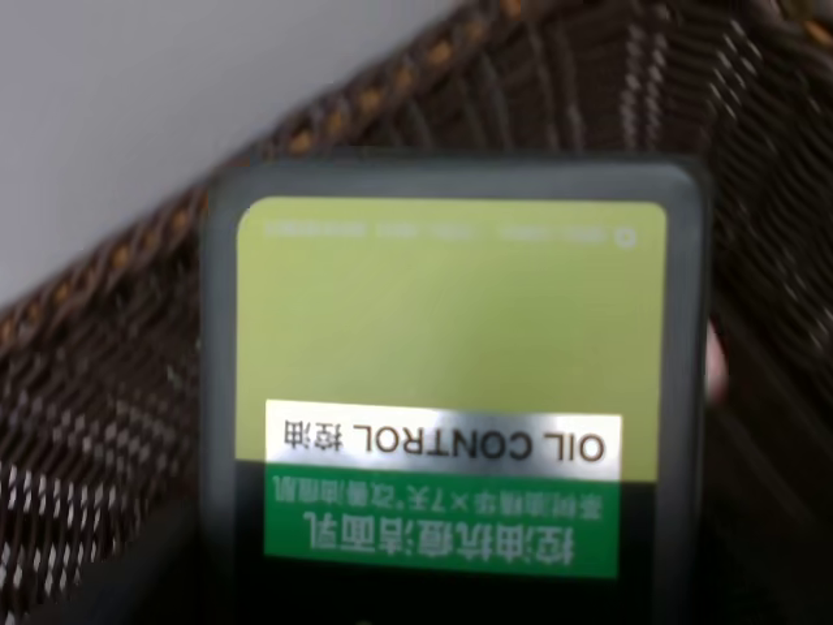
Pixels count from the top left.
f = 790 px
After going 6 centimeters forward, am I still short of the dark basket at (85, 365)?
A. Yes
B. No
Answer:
A
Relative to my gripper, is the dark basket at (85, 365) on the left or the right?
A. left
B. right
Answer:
A
